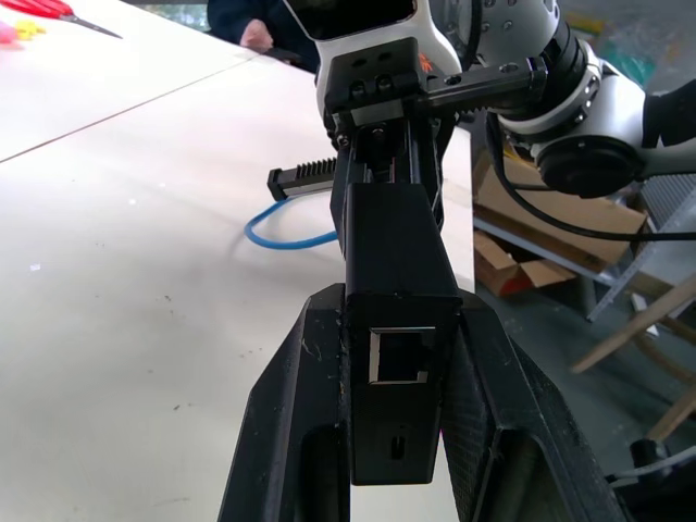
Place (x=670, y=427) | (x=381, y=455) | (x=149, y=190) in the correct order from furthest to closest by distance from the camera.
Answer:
(x=670, y=427) > (x=149, y=190) > (x=381, y=455)

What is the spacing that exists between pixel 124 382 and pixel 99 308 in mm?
54

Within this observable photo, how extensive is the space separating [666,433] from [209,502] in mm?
1234

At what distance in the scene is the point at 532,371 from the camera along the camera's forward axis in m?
0.07

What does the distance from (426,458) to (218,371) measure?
0.17 m

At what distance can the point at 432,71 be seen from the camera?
0.600 ft

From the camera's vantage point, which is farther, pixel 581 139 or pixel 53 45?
pixel 53 45

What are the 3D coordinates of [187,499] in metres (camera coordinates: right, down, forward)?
(-0.070, 0.103, 0.186)

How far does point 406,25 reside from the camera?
0.16 meters

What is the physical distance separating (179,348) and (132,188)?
0.16 m

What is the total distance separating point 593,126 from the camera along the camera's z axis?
26.7cm

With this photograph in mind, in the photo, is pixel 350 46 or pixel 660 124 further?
pixel 660 124

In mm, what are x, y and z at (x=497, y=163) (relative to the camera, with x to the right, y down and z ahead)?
(111, -75, 314)

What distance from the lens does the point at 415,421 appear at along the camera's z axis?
0.278 ft

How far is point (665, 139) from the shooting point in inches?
10.45

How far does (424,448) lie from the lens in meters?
0.09

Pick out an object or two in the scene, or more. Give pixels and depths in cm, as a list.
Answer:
- small black box (392, 327): 7.5 cm

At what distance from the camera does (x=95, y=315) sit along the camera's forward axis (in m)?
0.24
